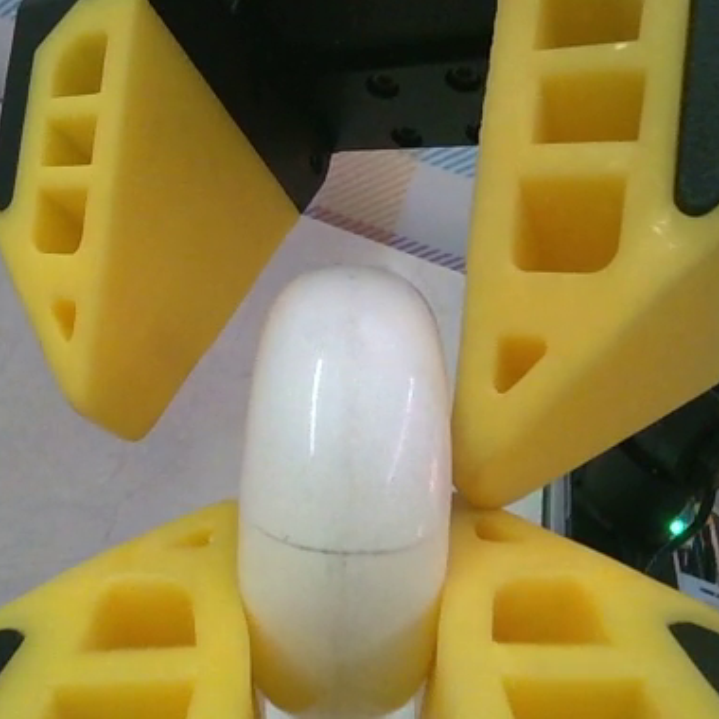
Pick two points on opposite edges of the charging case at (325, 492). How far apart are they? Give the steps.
Real size ≈ 1.9 cm
Endpoints: (241, 492), (451, 492)
Apparent size = 451 − 241 = 210 px
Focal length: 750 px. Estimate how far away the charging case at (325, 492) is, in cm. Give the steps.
Depth = focal length × real size ÷ apparent size = 750 × 1.9 ÷ 210 = 6.8 cm
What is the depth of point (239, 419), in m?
0.499
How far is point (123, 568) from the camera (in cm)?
7.0
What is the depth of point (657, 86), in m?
0.072
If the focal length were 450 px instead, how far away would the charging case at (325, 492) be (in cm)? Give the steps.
Depth = focal length × real size ÷ apparent size = 450 × 1.9 ÷ 210 = 4.1 cm
